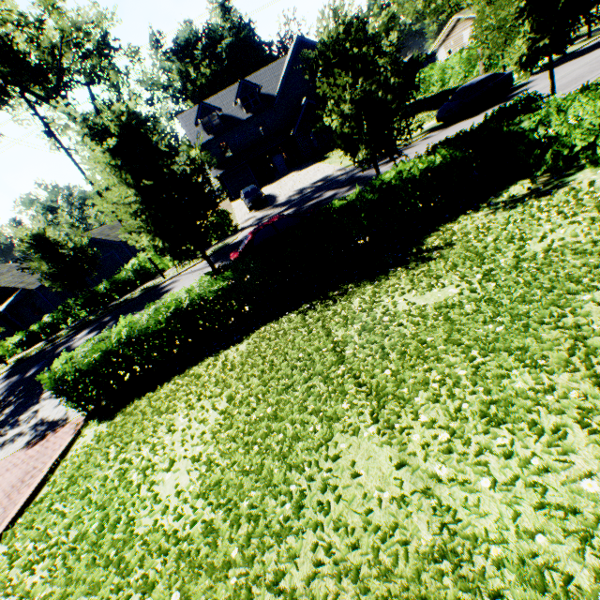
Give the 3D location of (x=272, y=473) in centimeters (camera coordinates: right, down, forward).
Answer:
(-33, 208, 359)

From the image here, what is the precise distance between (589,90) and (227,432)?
33.5 feet

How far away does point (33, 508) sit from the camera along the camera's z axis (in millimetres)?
5820

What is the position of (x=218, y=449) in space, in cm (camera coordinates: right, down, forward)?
(-122, 226, 453)

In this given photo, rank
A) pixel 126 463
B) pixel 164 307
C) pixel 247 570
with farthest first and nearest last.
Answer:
1. pixel 164 307
2. pixel 126 463
3. pixel 247 570

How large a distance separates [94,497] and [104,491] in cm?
26

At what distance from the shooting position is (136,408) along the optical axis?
298 inches

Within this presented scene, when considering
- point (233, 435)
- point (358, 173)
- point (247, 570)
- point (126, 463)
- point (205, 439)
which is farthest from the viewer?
point (358, 173)

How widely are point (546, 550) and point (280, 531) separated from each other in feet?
6.93

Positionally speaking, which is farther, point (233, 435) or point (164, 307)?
point (164, 307)

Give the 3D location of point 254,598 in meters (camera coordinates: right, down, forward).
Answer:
(-0.36, 2.38, 2.39)

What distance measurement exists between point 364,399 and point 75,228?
8451 cm

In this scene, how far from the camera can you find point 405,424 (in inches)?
129

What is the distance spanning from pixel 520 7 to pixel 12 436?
2283cm

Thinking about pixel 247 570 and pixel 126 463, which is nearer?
pixel 247 570

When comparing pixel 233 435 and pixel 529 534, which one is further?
pixel 233 435

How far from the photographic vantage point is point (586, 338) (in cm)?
315

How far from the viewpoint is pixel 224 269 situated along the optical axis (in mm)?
9086

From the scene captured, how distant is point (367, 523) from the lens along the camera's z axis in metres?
2.49

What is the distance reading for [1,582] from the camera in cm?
431

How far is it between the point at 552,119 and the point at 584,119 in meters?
0.70

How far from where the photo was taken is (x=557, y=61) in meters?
20.9

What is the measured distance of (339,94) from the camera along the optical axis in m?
8.80
